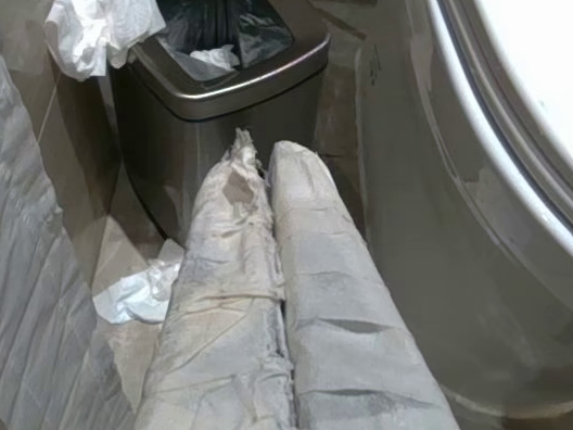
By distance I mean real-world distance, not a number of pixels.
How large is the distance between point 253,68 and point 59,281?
33.6 centimetres

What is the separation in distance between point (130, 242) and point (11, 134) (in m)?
0.61

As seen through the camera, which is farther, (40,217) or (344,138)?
(344,138)

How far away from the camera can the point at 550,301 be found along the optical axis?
18.30 inches

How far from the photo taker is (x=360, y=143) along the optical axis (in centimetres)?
92.6

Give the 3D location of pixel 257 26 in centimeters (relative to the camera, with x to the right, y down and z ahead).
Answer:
(-3.3, -19.5, 73.4)

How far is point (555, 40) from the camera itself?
1.465 ft

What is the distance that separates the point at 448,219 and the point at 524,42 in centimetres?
17.9

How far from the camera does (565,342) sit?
0.49m

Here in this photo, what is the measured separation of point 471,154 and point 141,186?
0.45m

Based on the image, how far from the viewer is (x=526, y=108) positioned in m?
0.42

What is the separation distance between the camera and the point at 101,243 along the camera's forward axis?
858mm

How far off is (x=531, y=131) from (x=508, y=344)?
0.816ft

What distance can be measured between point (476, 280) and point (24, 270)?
1.268 feet

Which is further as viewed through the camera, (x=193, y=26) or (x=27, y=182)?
(x=193, y=26)

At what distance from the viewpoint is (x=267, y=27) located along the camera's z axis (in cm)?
72.1

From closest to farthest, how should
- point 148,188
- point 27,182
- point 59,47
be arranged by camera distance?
point 27,182 → point 59,47 → point 148,188

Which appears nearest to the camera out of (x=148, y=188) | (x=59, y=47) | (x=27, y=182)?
(x=27, y=182)

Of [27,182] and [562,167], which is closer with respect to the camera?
[27,182]

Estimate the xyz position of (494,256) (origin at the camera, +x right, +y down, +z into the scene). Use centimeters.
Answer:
(14.3, 3.0, 51.9)

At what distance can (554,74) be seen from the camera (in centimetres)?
43.2

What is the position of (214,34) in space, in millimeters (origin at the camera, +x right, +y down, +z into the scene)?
(-86, -208, 811)

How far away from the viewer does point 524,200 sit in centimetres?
42.8
